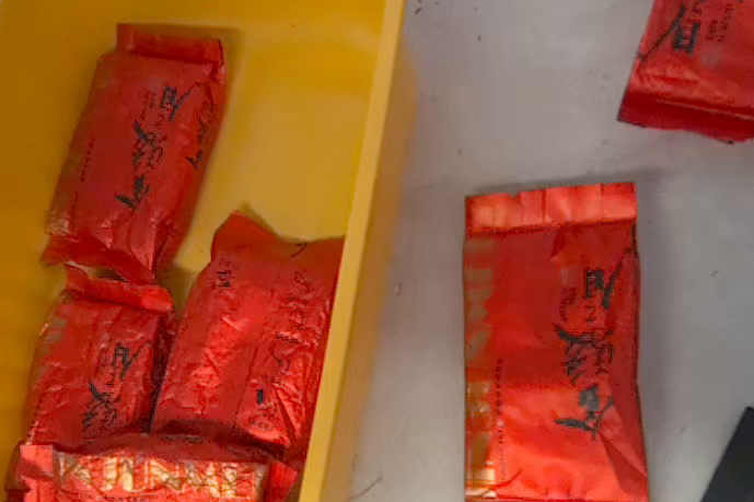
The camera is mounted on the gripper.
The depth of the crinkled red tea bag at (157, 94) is 29 centimetres.
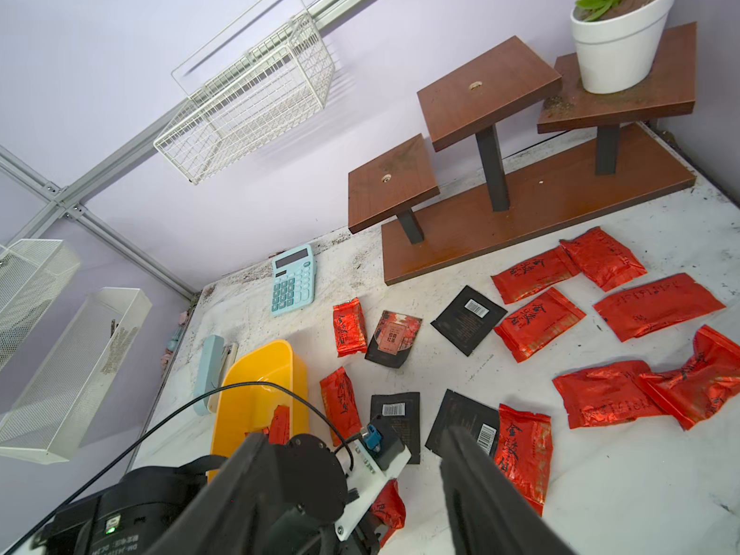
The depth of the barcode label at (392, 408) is 47 centimetres.
